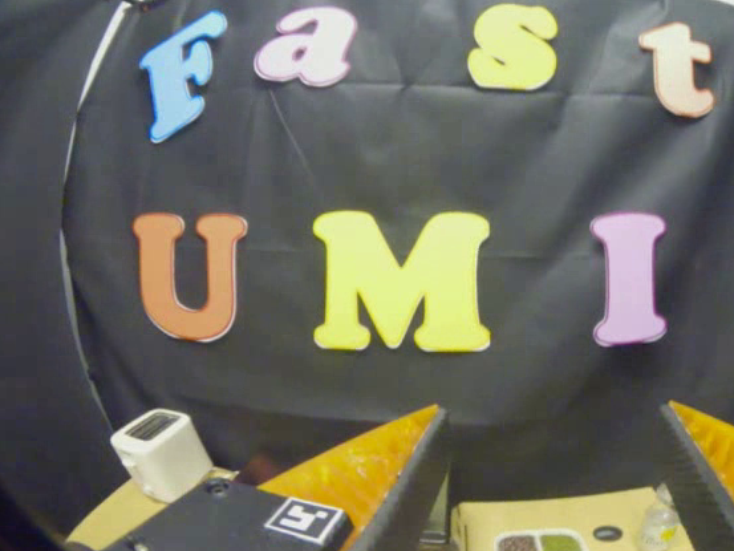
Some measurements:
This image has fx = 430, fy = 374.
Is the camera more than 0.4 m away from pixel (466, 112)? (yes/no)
yes
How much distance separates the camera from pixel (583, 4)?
approximately 0.705 m
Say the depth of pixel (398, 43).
approximately 0.811 m
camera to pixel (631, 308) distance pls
approximately 0.715 m
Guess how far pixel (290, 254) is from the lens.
approximately 0.891 m
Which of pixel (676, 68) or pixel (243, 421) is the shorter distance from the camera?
pixel (676, 68)
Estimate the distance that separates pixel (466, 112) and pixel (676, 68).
approximately 0.488 m
